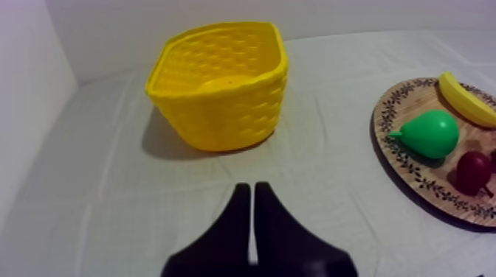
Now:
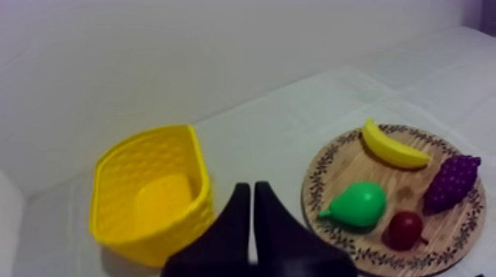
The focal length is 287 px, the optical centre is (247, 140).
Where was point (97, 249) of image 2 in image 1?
[141, 129]
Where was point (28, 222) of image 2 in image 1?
[74, 103]
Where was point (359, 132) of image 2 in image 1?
[436, 81]
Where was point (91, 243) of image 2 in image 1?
[137, 123]
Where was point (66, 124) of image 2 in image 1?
[143, 13]
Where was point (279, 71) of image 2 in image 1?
[364, 15]
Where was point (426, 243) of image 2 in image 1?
[491, 196]
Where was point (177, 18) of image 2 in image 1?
out of view
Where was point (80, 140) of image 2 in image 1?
[153, 32]
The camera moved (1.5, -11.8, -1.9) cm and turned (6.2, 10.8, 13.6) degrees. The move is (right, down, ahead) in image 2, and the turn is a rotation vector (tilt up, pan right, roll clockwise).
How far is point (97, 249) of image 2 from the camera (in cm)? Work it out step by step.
Same point in image 1: (141, 129)
Lens distortion: too large to triangulate
Depth by eye ≈ 44.6 cm
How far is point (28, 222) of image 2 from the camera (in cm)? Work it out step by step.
Same point in image 1: (74, 103)
Lens distortion: too large to triangulate
Depth by eye ≈ 51.7 cm
